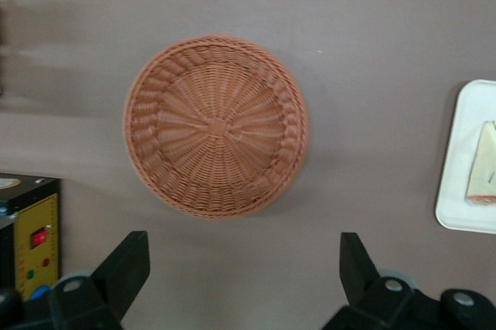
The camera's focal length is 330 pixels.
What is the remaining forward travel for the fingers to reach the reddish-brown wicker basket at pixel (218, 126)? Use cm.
39.7 cm
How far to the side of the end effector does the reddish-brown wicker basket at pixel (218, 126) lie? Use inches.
3.0 in to the left
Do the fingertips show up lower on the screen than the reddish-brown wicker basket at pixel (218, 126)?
yes
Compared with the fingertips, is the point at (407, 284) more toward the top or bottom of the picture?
bottom
